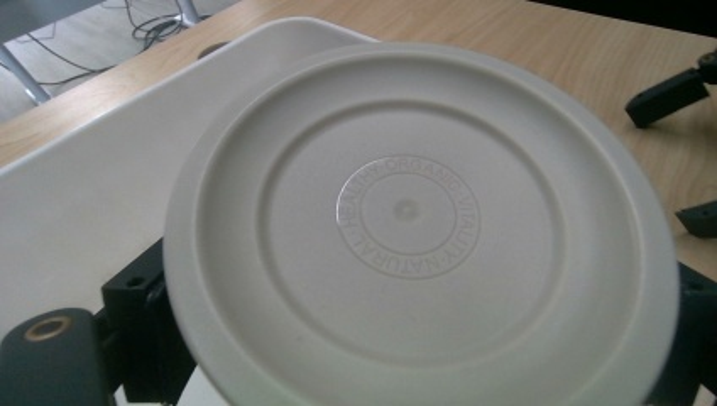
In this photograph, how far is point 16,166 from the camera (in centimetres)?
14.7

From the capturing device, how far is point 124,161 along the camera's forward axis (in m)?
0.176

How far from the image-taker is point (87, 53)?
178.2 cm

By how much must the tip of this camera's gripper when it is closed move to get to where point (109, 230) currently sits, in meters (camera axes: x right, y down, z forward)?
(-0.136, 0.007, 0.071)

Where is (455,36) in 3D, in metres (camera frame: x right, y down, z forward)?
(0.096, -0.165, 0.362)

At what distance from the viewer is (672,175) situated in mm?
235

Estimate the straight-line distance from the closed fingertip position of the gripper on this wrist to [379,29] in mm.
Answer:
329

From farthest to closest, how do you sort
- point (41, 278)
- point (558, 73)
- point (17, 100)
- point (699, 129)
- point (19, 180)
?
point (17, 100) > point (558, 73) > point (699, 129) > point (41, 278) > point (19, 180)

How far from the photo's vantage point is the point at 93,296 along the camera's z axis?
0.632 ft

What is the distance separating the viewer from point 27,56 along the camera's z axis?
1.805m

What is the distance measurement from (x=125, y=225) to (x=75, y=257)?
0.085 ft

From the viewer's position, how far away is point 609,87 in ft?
0.969

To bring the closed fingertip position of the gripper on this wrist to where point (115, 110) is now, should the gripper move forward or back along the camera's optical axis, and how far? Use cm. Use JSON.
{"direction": "forward", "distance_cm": 5.1}

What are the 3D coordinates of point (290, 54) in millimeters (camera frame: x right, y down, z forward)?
(-41, -88, 216)

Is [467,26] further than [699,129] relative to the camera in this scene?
Yes

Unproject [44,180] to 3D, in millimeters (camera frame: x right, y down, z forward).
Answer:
(-134, -10, 155)

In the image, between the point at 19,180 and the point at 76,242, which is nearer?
the point at 19,180

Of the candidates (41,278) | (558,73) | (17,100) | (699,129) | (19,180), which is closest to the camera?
(19,180)

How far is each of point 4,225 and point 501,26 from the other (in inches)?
16.05

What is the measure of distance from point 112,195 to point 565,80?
0.335 m

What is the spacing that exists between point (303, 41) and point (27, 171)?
0.145 metres

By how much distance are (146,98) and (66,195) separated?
5.6 centimetres

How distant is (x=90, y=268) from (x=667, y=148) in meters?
0.361

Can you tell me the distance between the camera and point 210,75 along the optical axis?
19.0cm

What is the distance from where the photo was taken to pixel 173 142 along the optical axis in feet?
0.625

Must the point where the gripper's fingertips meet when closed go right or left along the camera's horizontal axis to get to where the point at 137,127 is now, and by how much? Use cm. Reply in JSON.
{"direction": "left", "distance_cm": 11.5}
